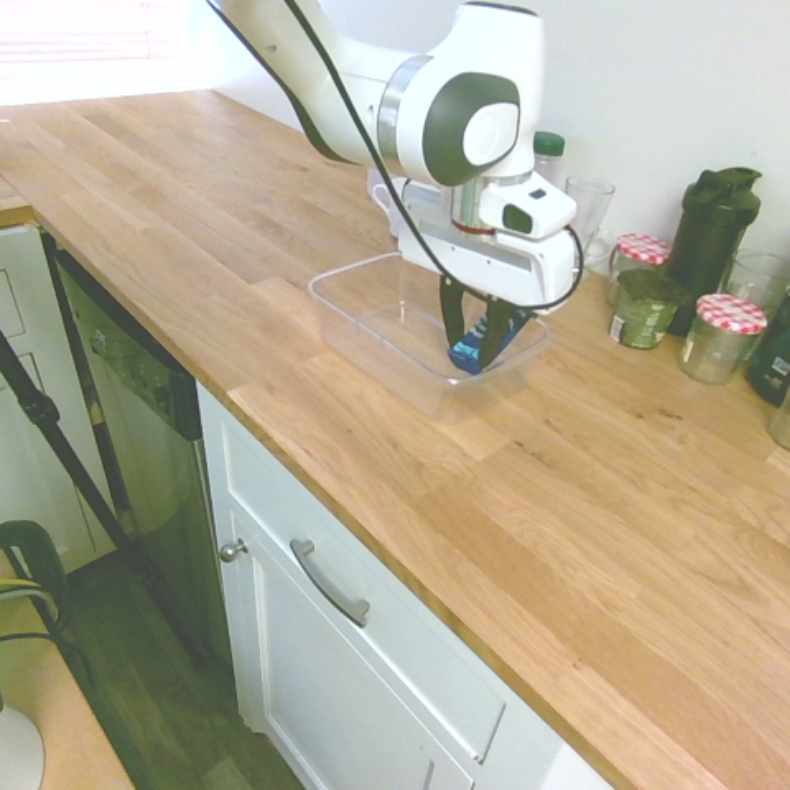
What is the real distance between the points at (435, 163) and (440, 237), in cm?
17.8
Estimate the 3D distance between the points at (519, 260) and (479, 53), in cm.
18.9
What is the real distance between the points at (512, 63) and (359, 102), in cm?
12.7
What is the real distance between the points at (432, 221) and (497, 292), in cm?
10.2
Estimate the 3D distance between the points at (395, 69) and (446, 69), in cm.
4.3
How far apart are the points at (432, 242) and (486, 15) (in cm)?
22.4
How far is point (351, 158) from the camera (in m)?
0.551
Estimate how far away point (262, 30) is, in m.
0.447
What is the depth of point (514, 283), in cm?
62.8
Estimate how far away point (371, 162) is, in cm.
53.5
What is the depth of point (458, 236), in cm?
65.1
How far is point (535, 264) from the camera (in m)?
0.601
